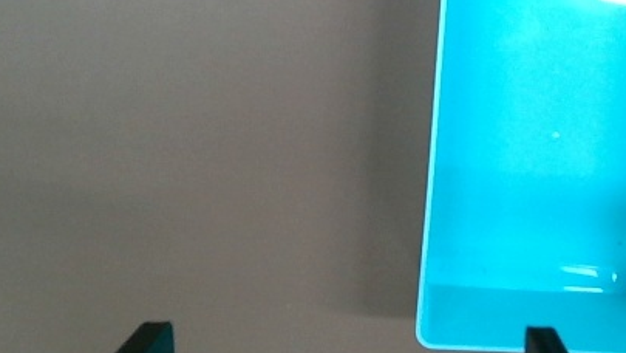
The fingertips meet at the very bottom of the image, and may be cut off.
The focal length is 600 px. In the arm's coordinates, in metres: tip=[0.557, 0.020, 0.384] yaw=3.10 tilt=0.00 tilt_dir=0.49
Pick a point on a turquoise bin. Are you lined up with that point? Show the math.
Turquoise bin: at (598, 61)
Spot straight below the gripper: (379, 139)
Gap right in the picture ≈ 0.194 m
Gap up in the picture ≈ 0.068 m
Picture right, in the arm's axes = (cos(yaw), sin(yaw)) = (cos(3.10), sin(3.10)) = (-0.999, 0.042)
Picture up, in the arm's axes = (-sin(yaw), cos(yaw)) = (-0.042, -0.999)
Move = gap right × picture right + gap up × picture up = 0.194 × (-0.999, 0.042) + 0.068 × (-0.042, -0.999) = (-0.197, -0.060) m
New position = tip + move = (0.557, 0.020) + (-0.197, -0.060) = (0.360, -0.040) m
Length of the move = √((-0.197)² + (-0.060)²) = 0.206 m
Lined up (within 0.02 m)? 0.206 ≥ 0.02, so no
